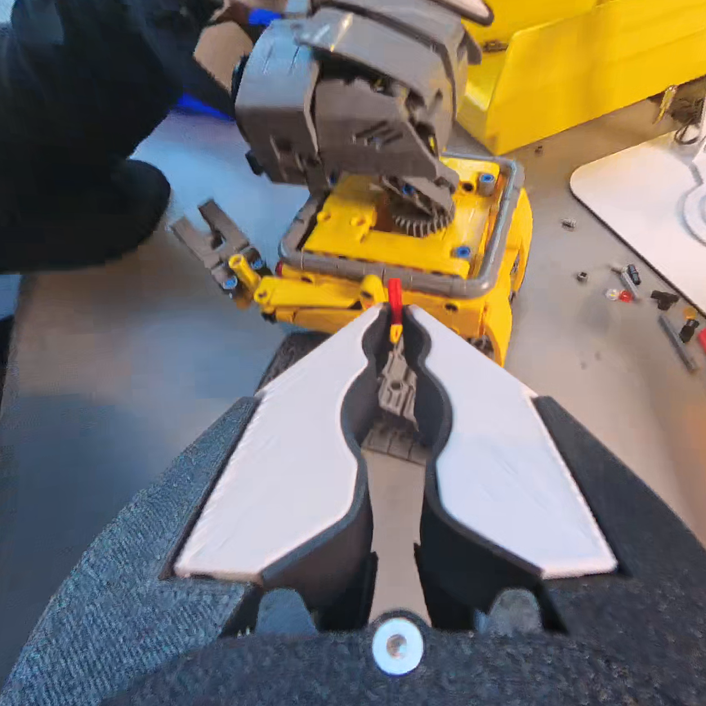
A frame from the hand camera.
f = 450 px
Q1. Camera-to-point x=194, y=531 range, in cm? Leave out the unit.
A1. 7.1

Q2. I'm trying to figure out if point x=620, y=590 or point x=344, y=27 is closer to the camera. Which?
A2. point x=620, y=590

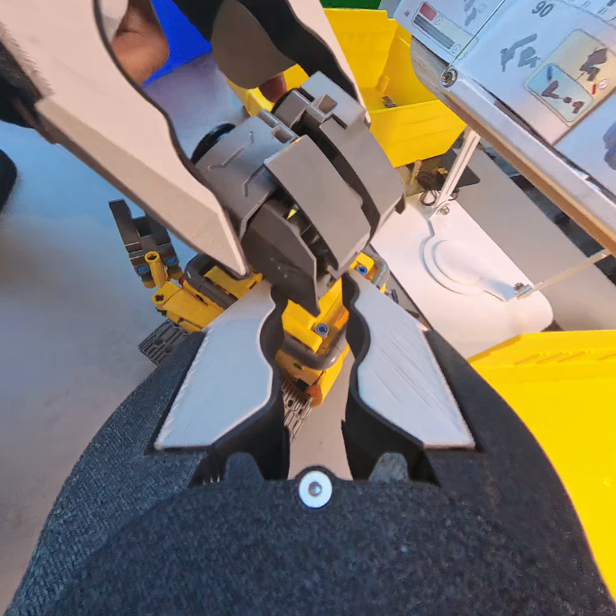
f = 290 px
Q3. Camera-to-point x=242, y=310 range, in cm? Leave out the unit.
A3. 10.5

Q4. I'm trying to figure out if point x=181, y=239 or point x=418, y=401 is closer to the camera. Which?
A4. point x=418, y=401

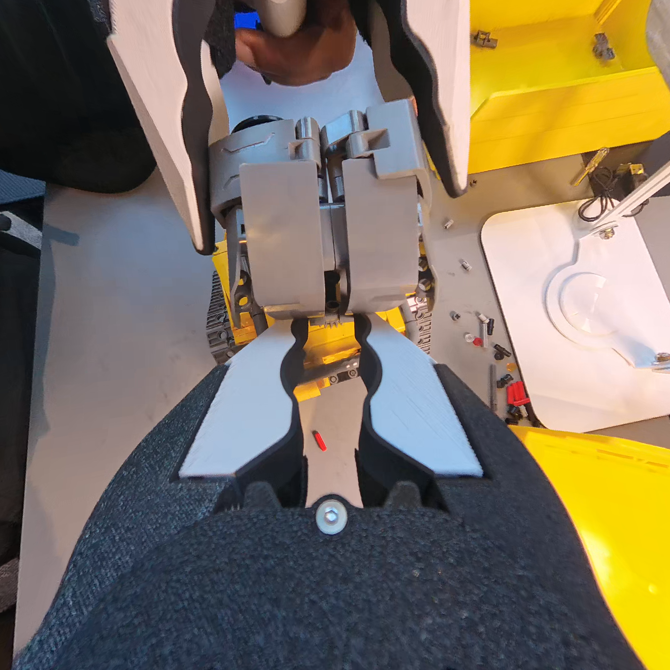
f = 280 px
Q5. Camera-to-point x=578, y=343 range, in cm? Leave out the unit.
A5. 26.9

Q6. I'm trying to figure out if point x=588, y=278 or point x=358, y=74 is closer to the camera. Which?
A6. point x=588, y=278

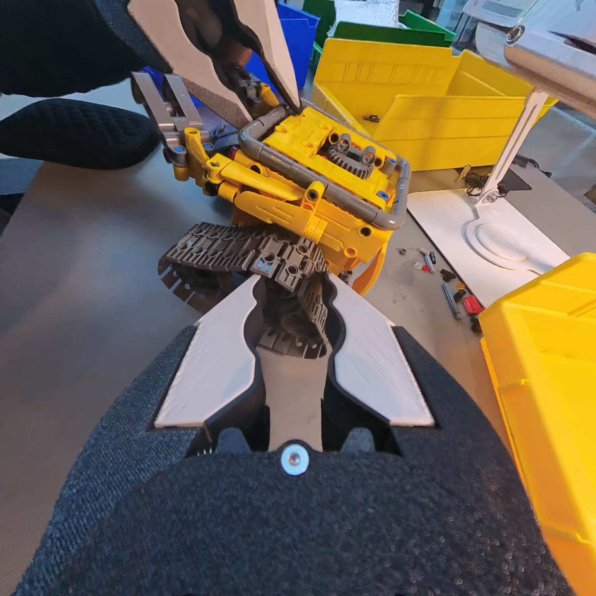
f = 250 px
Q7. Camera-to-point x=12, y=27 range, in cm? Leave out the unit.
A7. 22.0

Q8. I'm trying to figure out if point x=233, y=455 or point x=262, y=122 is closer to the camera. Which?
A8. point x=233, y=455

